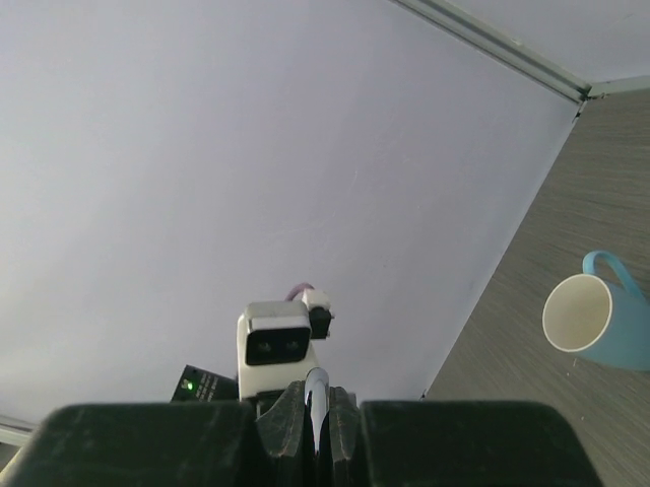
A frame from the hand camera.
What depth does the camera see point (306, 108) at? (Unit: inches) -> 23 in
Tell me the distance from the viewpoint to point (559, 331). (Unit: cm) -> 39 cm
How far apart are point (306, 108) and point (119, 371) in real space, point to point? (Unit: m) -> 0.54 m
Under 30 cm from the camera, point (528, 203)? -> no
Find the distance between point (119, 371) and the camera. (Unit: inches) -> 26 in
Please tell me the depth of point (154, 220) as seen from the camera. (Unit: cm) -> 61 cm
